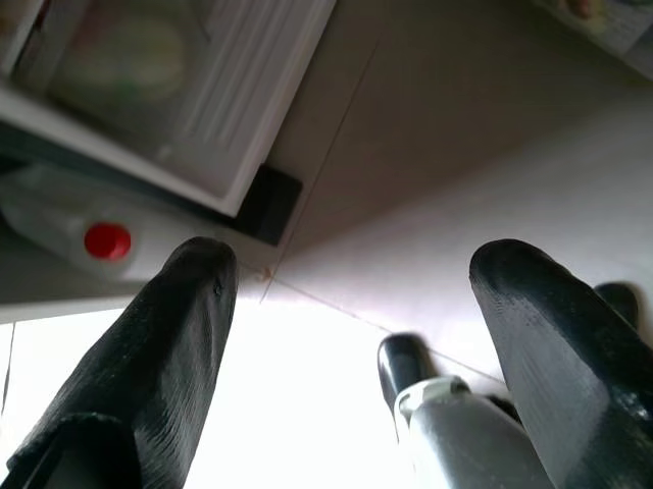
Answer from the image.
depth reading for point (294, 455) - 631 mm
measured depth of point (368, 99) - 639 mm
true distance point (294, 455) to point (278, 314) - 214 mm
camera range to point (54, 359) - 700 mm
